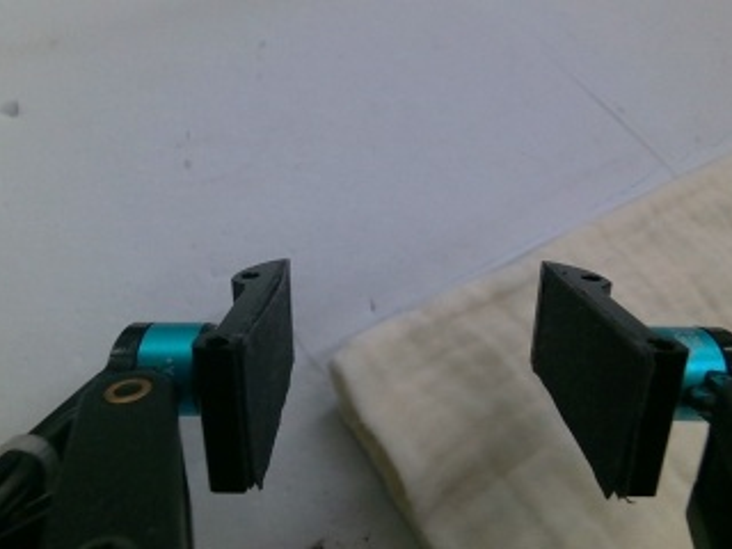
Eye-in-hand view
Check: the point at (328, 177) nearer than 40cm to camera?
Yes.
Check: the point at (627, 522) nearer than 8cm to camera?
No.
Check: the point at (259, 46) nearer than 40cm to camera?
Yes.
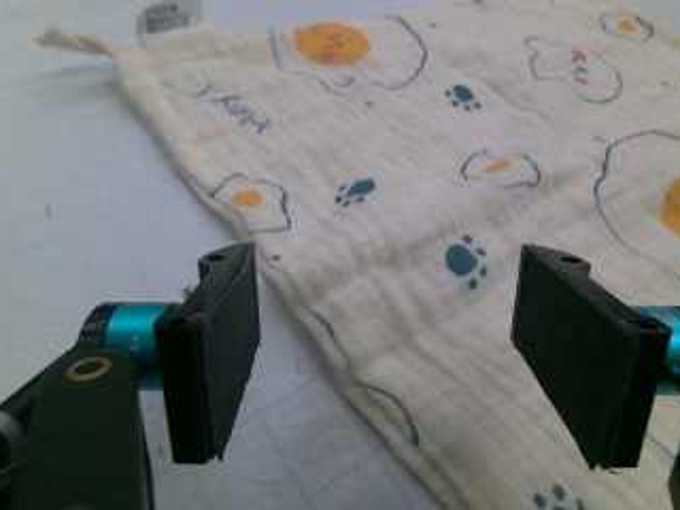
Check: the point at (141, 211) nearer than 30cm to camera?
Yes.
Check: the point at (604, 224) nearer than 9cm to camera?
No.
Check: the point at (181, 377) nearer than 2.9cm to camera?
No.
